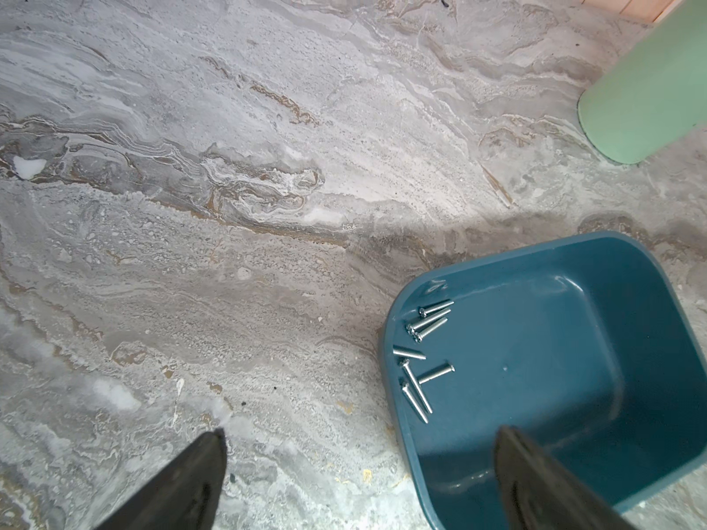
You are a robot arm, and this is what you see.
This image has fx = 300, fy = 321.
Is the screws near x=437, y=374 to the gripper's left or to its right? right
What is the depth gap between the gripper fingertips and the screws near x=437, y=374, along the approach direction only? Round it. 12 cm
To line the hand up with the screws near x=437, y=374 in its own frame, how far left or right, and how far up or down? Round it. right: 6 cm / down: 9 cm
